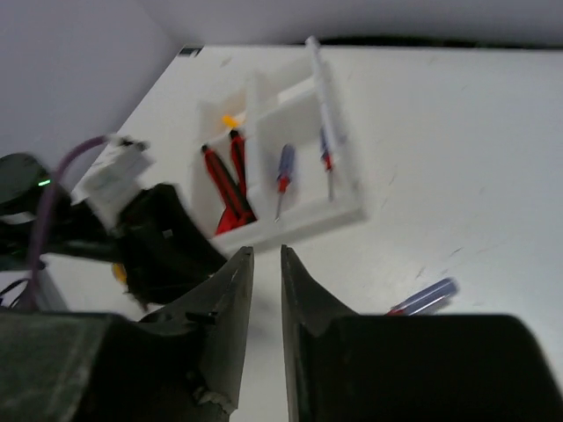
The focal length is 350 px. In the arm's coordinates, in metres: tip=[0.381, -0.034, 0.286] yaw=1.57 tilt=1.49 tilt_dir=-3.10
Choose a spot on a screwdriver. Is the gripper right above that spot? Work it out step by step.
Screwdriver: pixel (288, 151)
Going straight down, the gripper lands at: (399, 365)
Offset right in the image: about -0.109 m
Offset up in the image: about 0.323 m
Image right, in the arm's axes = (cos(yaw), sin(yaw)) = (cos(1.57), sin(1.57)) = (0.001, 1.000)
Image up, in the arm's axes = (-sin(yaw), cos(yaw)) = (-1.000, 0.001)
Move = offset right * image right + offset up * image up = -0.109 * (0.001, 1.000) + 0.323 * (-1.000, 0.001) = (-0.323, -0.109) m
Goal = tip + move = (0.381, -0.034) + (-0.323, -0.109) = (0.058, -0.143) m
Distance to move = sqrt((-0.323)^2 + (-0.109)^2) = 0.341 m
Lined up (within 0.02 m)? 0.341 >= 0.02, so no
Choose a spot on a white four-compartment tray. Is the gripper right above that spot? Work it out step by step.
White four-compartment tray: pixel (286, 105)
Going straight down, the gripper lands at: (399, 365)
Offset right in the image: about -0.078 m
Offset up in the image: about 0.344 m
Image right, in the arm's axes = (cos(yaw), sin(yaw)) = (cos(1.57), sin(1.57)) = (0.001, 1.000)
Image up, in the arm's axes = (-sin(yaw), cos(yaw)) = (-1.000, 0.001)
Move = offset right * image right + offset up * image up = -0.078 * (0.001, 1.000) + 0.344 * (-1.000, 0.001) = (-0.344, -0.078) m
Goal = tip + move = (0.381, -0.034) + (-0.344, -0.078) = (0.037, -0.112) m
Distance to move = sqrt((-0.344)^2 + (-0.078)^2) = 0.353 m
Lined up (within 0.02 m)? 0.353 >= 0.02, so no
